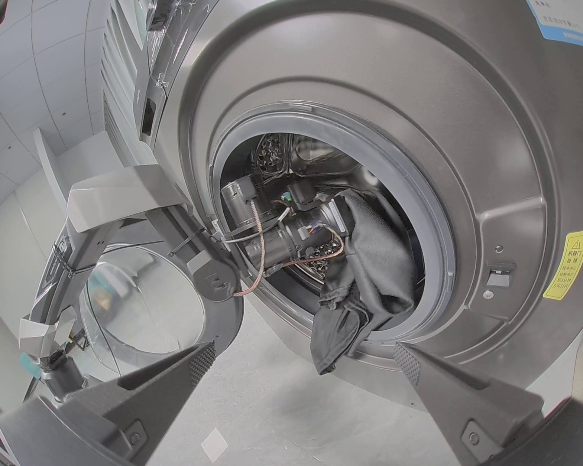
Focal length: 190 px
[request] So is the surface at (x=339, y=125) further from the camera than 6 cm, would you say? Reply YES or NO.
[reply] YES
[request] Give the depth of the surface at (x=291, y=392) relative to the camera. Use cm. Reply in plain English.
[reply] The surface at (x=291, y=392) lies at roughly 47.2 cm from the camera.
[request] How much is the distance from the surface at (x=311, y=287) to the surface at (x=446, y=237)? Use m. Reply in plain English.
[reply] The distance of the surface at (x=311, y=287) from the surface at (x=446, y=237) is about 0.306 m.
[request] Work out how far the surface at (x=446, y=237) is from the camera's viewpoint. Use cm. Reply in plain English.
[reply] The surface at (x=446, y=237) has a depth from the camera of 9.6 cm.
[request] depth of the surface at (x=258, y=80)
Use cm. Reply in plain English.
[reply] From where the picture was taken, the surface at (x=258, y=80) is about 11.7 cm away.
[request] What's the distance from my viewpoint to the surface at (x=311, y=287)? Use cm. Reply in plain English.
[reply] The camera sees the surface at (x=311, y=287) at a depth of 37.7 cm.
